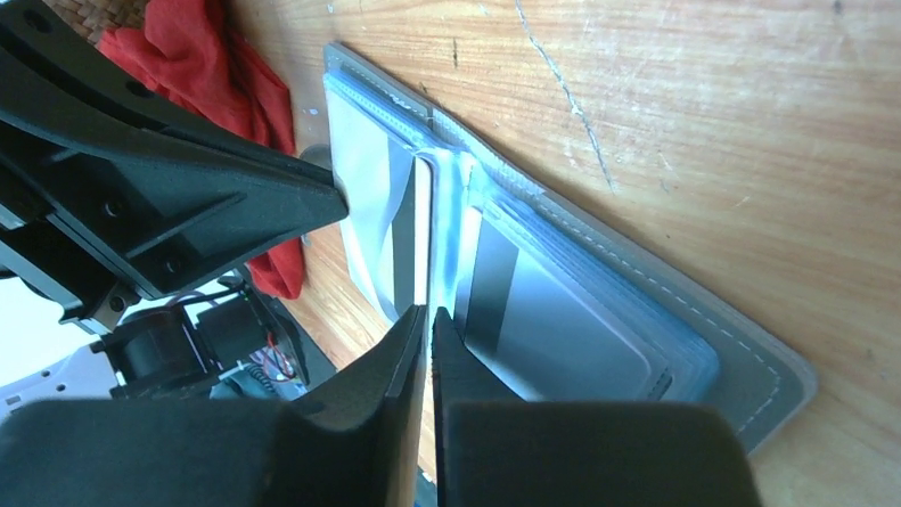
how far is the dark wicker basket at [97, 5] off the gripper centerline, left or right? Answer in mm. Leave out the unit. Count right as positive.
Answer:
-238
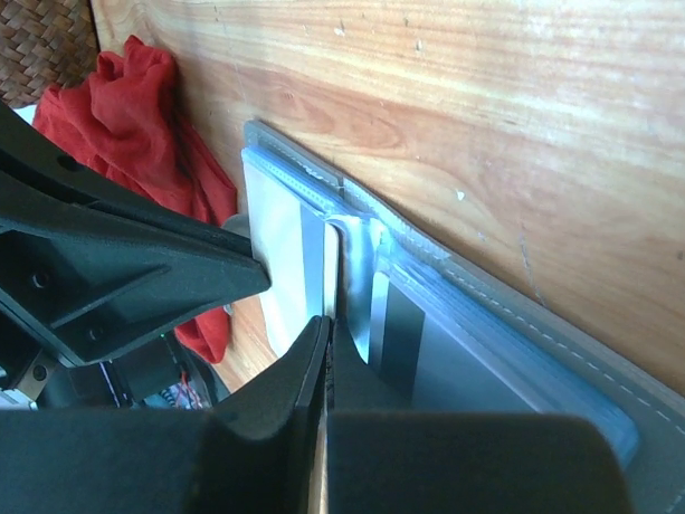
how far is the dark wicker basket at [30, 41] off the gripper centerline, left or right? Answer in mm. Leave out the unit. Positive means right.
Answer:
-209
